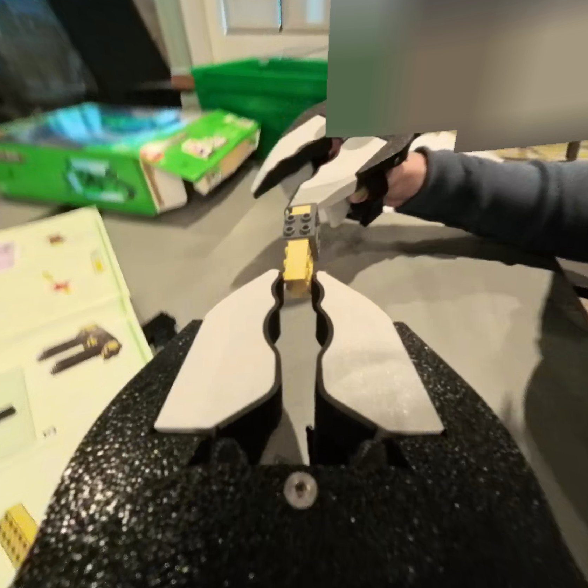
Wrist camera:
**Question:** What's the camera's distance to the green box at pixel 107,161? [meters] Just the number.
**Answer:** 0.327

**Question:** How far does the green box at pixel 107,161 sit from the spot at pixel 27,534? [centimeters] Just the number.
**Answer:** 33.9

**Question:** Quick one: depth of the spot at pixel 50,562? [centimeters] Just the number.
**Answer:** 4.5

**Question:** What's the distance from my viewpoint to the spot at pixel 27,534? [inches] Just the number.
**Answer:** 5.5

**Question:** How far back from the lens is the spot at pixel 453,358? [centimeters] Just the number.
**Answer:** 21.1

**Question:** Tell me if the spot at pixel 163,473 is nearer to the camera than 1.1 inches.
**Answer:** No.

